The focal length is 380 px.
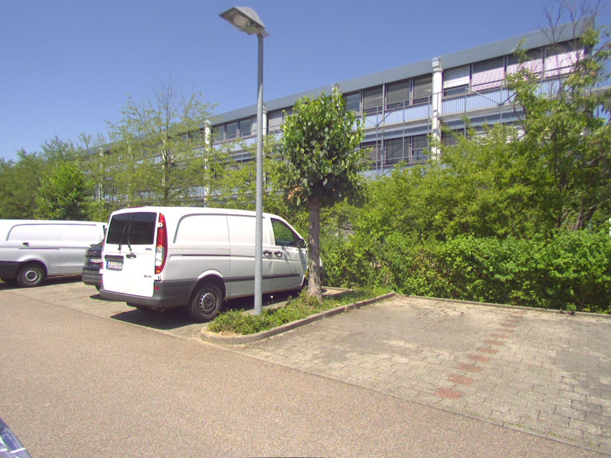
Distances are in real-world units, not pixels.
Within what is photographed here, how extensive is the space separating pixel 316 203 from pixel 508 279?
13.1 feet

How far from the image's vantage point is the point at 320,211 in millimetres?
7001

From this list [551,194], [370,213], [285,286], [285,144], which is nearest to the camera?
[285,144]

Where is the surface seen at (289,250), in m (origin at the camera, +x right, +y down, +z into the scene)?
(-0.34, 0.44, 8.08)

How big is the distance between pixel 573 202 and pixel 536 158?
174cm

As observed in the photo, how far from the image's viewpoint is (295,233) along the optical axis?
27.7 feet

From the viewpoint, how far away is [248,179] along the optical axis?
14.1 m

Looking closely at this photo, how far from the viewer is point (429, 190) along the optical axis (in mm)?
9699

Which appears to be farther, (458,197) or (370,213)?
(370,213)

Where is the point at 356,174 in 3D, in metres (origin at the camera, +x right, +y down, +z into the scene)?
(0.87, -0.89, 6.48)

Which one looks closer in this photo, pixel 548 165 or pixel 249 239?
pixel 249 239

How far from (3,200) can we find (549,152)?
1394 inches

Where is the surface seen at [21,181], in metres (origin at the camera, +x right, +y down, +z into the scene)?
(-20.75, -3.37, 26.95)

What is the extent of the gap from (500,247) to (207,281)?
572 centimetres

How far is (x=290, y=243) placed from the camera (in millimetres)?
8207

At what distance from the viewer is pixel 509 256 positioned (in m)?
7.67

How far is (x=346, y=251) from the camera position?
10.0 m

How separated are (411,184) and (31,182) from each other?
2896 cm

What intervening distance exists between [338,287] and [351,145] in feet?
13.8

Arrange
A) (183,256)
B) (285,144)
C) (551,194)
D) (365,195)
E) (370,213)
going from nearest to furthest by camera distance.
(183,256)
(285,144)
(365,195)
(551,194)
(370,213)

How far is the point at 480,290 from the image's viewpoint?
8194mm

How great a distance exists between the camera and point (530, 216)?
8.59m

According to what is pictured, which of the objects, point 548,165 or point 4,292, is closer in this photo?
point 548,165
